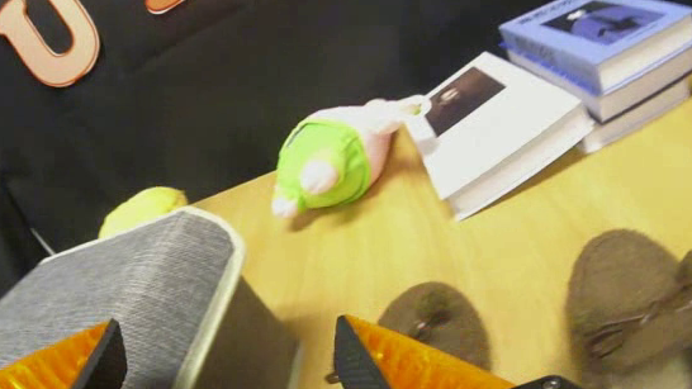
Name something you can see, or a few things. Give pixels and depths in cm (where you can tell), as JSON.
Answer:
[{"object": "bow", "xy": [641, 314]}, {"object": "white book", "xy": [502, 131], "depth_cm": 38.8}]

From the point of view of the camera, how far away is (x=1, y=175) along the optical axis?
864mm

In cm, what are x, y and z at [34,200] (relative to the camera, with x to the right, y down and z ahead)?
(-82.9, 4.1, 89.7)

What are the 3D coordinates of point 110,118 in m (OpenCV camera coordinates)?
(-0.495, -0.183, 0.767)

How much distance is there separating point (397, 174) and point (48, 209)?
0.941 m

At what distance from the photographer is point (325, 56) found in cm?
68.3

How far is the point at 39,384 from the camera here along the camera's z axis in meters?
0.080

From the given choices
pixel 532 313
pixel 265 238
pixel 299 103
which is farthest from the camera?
pixel 299 103

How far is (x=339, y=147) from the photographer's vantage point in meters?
0.432

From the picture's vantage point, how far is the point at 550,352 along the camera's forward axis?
0.726 feet

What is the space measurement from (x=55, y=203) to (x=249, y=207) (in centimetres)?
65.9

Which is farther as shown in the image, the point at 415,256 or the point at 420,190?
the point at 420,190

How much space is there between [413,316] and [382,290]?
4.9 cm

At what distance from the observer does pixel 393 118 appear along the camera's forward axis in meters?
0.436

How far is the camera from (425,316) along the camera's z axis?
305 millimetres

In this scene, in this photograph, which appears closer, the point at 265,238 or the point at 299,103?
the point at 265,238

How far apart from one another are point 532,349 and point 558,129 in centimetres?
21.9

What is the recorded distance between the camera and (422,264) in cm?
36.0
